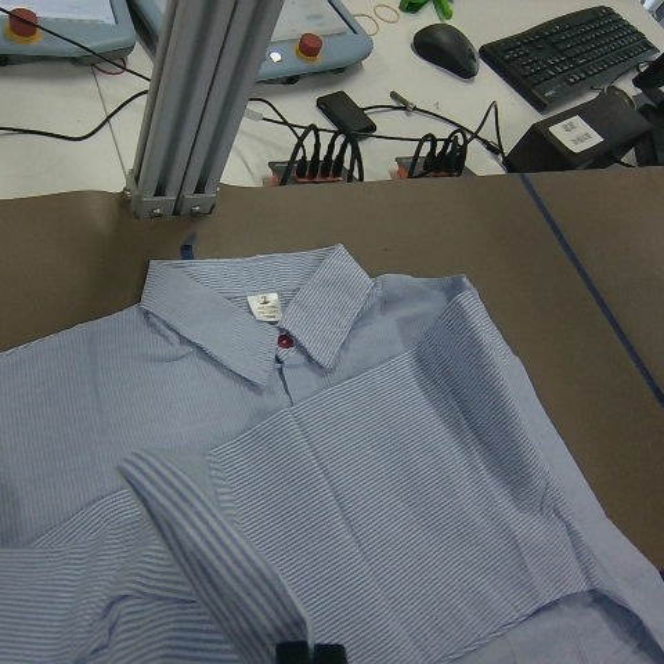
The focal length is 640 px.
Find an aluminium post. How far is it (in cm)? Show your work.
Position in the image: (190, 111)
Edges: (150, 88), (241, 118)
Apparent span = sqrt((241 - 150)^2 + (118 - 88)^2) = 96 px
Physical span ≈ 6.4 cm
Distance = focal length * physical span / apparent span = 640 * 6.4 / 96 = 42.7 cm
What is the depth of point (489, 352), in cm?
46.6
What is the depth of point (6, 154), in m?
0.63
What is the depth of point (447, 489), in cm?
45.8
